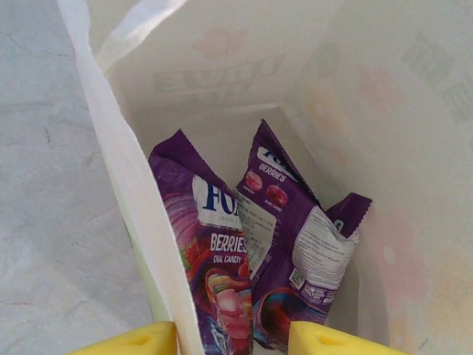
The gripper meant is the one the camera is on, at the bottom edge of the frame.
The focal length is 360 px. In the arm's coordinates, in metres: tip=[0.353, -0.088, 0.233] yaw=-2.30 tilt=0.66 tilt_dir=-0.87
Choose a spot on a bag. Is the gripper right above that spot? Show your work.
Bag: at (391, 89)
Going straight down, the gripper lands at: (212, 309)
Gap right in the picture: about 0.086 m
Gap up in the picture: about 0.106 m
Picture right, in the arm's axes = (cos(yaw), sin(yaw)) = (cos(-2.30), sin(-2.30)) = (-0.666, -0.746)
Picture up, in the arm's axes = (-sin(yaw), cos(yaw)) = (0.746, -0.666)
Move = gap right * picture right + gap up * picture up = 0.086 * (-0.666, -0.746) + 0.106 * (0.746, -0.666) = (0.022, -0.135) m
Target = tip + move = (0.353, -0.088) + (0.022, -0.135) = (0.375, -0.223) m
Distance to move = sqrt(0.022^2 + (-0.135)^2) = 0.137 m
Lined up (within 0.02 m)? 0.137 >= 0.02, so no
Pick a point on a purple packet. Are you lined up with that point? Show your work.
Purple packet: at (199, 201)
Going straight down, the gripper lands at: (212, 309)
Gap right in the picture: about -0.007 m
Gap up in the picture: about 0.058 m
Picture right, in the arm's axes = (cos(yaw), sin(yaw)) = (cos(-2.30), sin(-2.30)) = (-0.666, -0.746)
Picture up, in the arm's axes = (-sin(yaw), cos(yaw)) = (0.746, -0.666)
Move = gap right * picture right + gap up * picture up = -0.007 * (-0.666, -0.746) + 0.058 * (0.746, -0.666) = (0.048, -0.033) m
Target = tip + move = (0.353, -0.088) + (0.048, -0.033) = (0.401, -0.121) m
Distance to move = sqrt(0.048^2 + (-0.033)^2) = 0.058 m
Lined up (within 0.02 m)? 0.058 >= 0.02, so no
